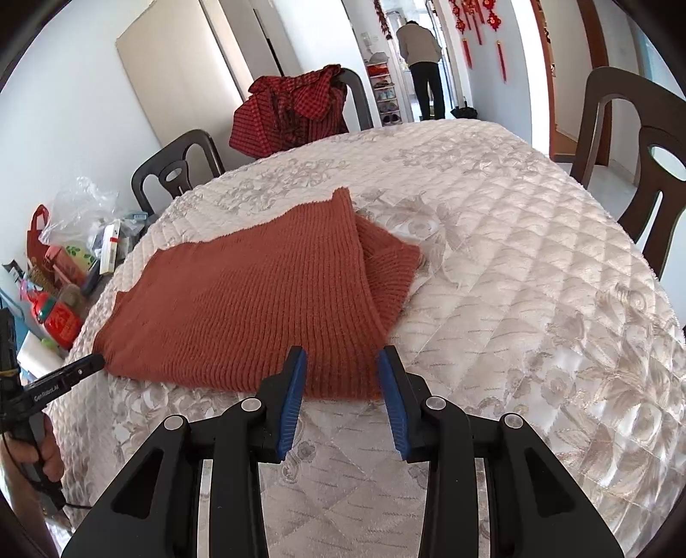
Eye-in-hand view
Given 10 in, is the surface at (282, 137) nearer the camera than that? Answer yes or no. no
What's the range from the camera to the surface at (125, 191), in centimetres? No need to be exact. 83 cm
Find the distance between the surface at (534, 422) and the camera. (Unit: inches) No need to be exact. 4 in
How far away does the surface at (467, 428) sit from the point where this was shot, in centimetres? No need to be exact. 6 cm
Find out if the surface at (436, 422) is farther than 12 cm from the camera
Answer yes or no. no
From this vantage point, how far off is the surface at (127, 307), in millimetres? 263 mm
